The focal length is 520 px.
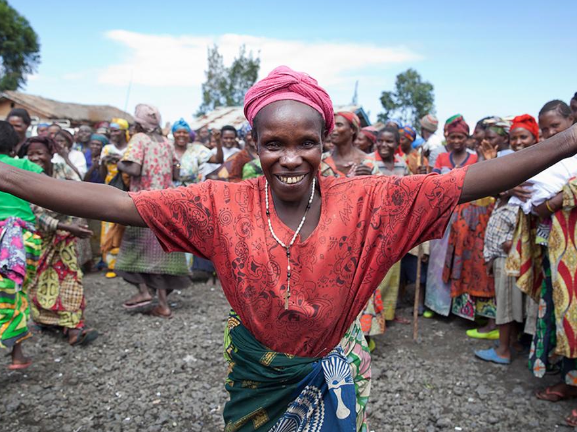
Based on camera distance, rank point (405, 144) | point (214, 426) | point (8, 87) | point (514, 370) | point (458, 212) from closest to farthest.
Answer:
point (214, 426) < point (514, 370) < point (458, 212) < point (405, 144) < point (8, 87)

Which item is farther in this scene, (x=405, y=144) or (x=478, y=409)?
(x=405, y=144)

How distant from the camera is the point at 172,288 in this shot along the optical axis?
5991 mm

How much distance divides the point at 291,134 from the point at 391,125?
4334 millimetres

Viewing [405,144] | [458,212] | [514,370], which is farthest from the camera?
[405,144]

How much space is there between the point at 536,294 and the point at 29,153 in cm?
444

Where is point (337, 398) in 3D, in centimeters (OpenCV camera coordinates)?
(16, 59, 171)

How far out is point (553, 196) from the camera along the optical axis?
3498 mm

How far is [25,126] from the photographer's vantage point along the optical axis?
6045 millimetres

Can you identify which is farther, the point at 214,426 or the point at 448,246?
the point at 448,246

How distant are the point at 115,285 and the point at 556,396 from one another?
5.48 m

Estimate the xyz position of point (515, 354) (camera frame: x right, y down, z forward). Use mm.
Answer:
(2105, 1279, 4854)

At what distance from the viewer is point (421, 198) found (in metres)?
1.77

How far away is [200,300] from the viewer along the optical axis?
6535mm

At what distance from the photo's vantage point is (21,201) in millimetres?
4160

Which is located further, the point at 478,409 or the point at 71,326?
the point at 71,326

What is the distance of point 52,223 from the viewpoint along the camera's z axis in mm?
4501

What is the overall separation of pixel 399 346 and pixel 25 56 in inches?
1489

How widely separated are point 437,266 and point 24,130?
5.12 metres

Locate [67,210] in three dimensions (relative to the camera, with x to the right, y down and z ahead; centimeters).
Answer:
(-73, -2, 171)

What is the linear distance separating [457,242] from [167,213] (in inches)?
177

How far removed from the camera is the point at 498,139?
5.78m

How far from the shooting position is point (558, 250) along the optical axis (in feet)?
11.7
